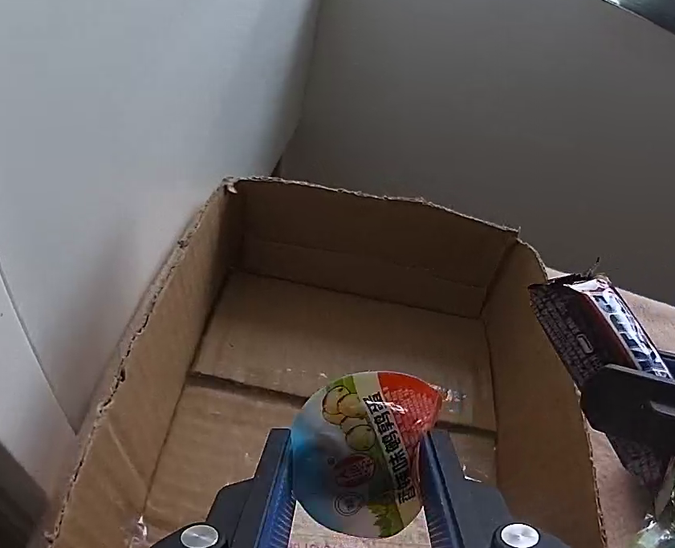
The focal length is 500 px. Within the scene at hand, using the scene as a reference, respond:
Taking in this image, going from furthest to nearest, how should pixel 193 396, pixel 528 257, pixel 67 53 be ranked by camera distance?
1. pixel 528 257
2. pixel 193 396
3. pixel 67 53

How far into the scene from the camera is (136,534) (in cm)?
16.2

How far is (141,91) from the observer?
8.59 inches

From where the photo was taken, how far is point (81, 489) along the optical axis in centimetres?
12.3

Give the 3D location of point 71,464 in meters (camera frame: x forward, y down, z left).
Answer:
(0.192, 0.085, 0.125)

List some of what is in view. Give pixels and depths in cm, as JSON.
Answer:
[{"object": "small round snack pack", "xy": [365, 453], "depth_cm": 10.7}, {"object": "open cardboard box", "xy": [128, 425], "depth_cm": 15.9}, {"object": "bar", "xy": [586, 329], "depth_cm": 12.7}]

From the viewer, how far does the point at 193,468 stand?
0.191 metres

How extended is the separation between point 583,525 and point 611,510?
0.087 m

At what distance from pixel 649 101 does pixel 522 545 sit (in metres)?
0.779

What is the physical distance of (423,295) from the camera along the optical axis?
0.282 m

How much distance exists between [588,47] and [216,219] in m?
0.627

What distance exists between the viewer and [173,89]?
0.844 feet

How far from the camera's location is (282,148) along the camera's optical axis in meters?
0.650

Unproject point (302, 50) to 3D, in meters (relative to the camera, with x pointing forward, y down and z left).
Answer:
(0.596, -0.291, 0.048)

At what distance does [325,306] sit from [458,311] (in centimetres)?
7.9

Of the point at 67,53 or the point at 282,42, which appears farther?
the point at 282,42

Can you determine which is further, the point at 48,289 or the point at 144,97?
the point at 144,97

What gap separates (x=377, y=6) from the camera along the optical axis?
61.7 cm
